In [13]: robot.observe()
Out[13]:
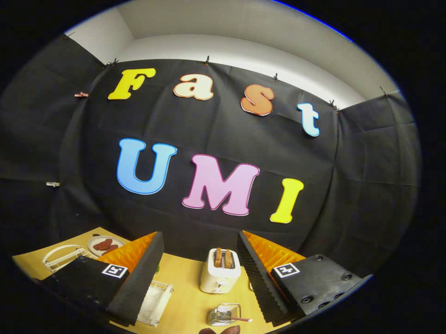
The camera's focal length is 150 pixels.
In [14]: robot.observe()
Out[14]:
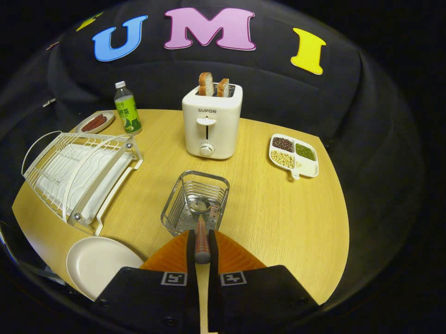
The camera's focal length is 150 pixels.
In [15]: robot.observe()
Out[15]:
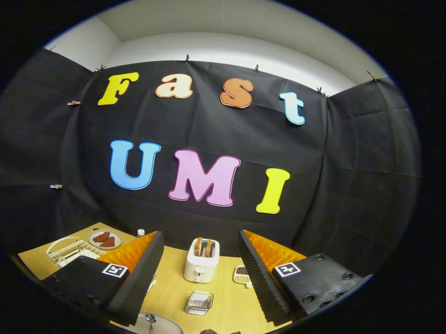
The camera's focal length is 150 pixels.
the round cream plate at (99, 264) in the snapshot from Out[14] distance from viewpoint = 14.9cm
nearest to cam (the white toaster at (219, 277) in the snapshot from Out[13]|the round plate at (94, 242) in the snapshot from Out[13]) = The white toaster
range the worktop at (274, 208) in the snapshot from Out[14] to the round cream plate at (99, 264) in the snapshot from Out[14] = 37.3cm
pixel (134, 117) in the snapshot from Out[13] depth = 69.7cm
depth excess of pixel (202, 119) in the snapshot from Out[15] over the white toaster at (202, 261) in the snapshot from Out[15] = 33.7cm
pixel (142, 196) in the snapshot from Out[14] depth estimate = 28.2cm
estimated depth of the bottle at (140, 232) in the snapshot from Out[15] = 49.5cm
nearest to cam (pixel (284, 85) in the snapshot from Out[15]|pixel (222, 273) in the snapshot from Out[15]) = Pixel (222, 273) in the snapshot from Out[15]
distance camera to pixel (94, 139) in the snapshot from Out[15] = 70.2cm
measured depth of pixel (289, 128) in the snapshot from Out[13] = 82.0cm
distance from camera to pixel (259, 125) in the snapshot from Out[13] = 79.4cm
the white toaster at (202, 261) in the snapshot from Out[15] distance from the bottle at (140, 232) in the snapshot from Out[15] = 28.1cm
